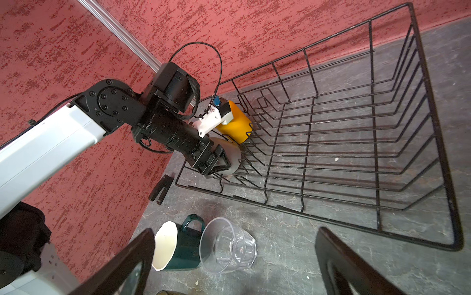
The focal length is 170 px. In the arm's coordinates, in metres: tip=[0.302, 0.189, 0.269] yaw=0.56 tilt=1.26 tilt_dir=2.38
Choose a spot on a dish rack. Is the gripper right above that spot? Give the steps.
Dish rack: at (344, 161)
Spot straight below the gripper: (337, 276)
Gap right in the image ≈ 0.074 m
Gap up in the image ≈ 0.163 m
Image right, in the arm's axes = (cos(yaw), sin(yaw)) = (cos(0.56), sin(0.56)) = (0.847, 0.531)
Image up, in the arm's axes = (-sin(yaw), cos(yaw)) = (-0.531, 0.847)
Move = gap right · image right + gap up · image up = 0.074 · (0.847, 0.531) + 0.163 · (-0.531, 0.847) = (-0.024, 0.177) m
Goal = tip + move = (0.302, 0.189) + (-0.024, 0.177) = (0.278, 0.366) m
Distance to move = √((-0.024)² + 0.177²) = 0.179 m
Lined up (within 0.02 m)? 0.179 ≥ 0.02, so no
